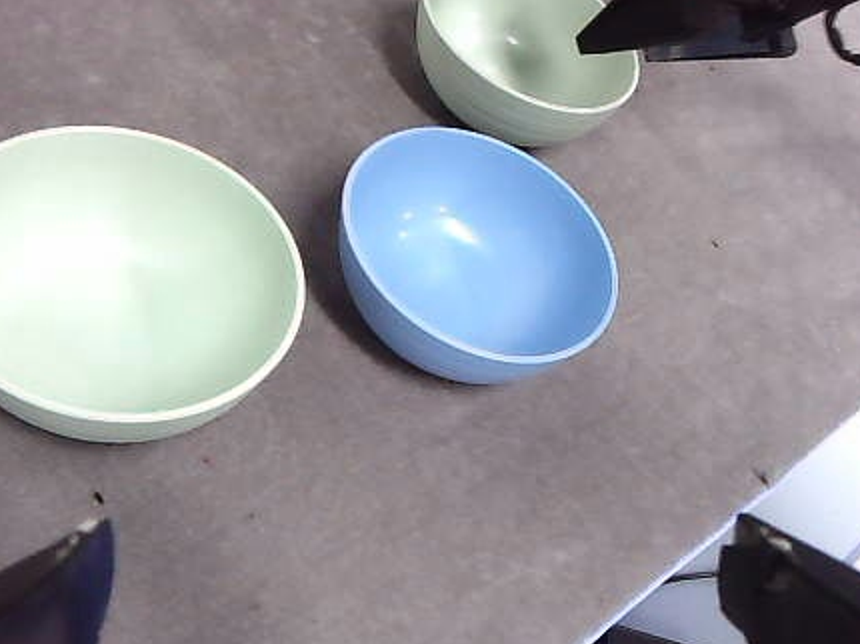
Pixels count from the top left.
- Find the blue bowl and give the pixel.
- <481, 257>
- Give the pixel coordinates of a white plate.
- not in frame
